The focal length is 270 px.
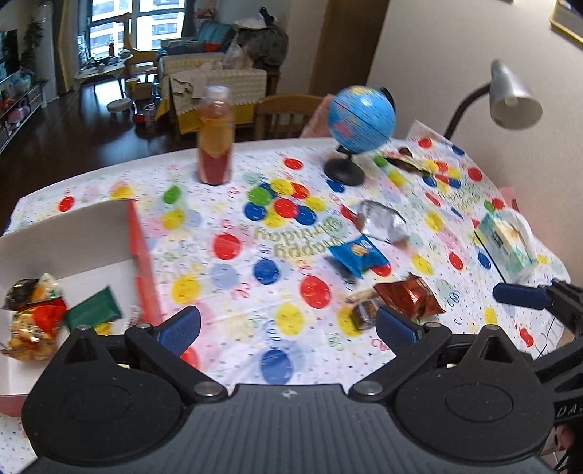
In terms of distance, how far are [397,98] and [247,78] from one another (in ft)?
3.824

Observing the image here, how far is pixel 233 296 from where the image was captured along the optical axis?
0.352 metres

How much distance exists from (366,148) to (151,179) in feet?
1.412

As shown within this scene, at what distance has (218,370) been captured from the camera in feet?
0.930

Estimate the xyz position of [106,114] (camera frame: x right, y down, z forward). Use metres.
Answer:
(-2.001, -1.414, 2.264)

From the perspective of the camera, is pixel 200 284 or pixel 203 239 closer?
pixel 200 284

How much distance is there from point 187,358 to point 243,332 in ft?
0.252

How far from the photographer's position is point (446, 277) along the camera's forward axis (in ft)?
1.432

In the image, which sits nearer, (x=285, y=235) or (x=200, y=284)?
(x=200, y=284)

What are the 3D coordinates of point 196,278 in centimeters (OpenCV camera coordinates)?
(-12.7, 4.9, 36.1)

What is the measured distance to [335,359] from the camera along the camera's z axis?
1.035ft

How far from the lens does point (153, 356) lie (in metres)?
0.071

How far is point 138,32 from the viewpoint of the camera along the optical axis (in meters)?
2.941

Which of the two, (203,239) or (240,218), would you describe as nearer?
(203,239)

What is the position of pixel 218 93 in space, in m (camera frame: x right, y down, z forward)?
(-0.114, -0.244, 0.387)

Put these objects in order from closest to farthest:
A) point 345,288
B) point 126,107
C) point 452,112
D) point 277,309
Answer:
point 277,309 < point 345,288 < point 452,112 < point 126,107

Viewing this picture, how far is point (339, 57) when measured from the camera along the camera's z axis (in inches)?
76.24

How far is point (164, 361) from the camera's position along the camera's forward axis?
7.0cm

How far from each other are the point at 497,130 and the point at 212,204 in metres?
0.908

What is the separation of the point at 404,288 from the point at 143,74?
4.428m

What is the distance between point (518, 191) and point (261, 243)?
33.28 inches

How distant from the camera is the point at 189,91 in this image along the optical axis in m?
1.583

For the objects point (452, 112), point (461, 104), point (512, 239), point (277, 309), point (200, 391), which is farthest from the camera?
point (452, 112)
